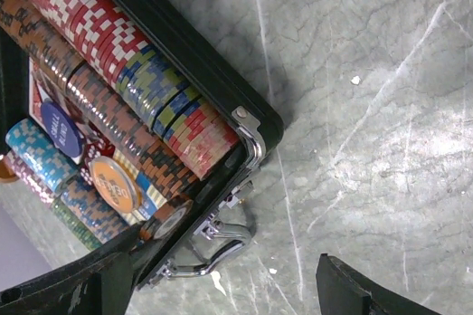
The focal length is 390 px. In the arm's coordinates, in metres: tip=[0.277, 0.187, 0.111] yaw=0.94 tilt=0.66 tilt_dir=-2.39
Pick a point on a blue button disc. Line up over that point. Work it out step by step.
Blue button disc: at (61, 132)
Going straight down, the gripper lands at: (344, 143)
Error right in the picture ≈ -0.211 m
Error up in the picture ≈ -0.050 m (measured in the arm's xy plane; from this camera angle, the point appears above the landing spot)
Picture right, in the arm's axes = (cos(yaw), sin(yaw)) = (cos(0.94), sin(0.94)) = (0.590, 0.808)
Picture up, in the arm's axes = (-sin(yaw), cos(yaw)) = (-0.808, 0.590)
Move = error right * picture right + error up * picture up = -0.211 * (0.590, 0.808) + (-0.050) * (-0.808, 0.590) = (-0.084, -0.200) m
New position = tip + move = (0.277, 0.187) + (-0.084, -0.200) = (0.193, -0.013) m
Length of the move = sqrt((-0.084)^2 + (-0.200)^2) = 0.217 m
Lined up to begin with (within 0.02 m)? 0.217 >= 0.02, so no
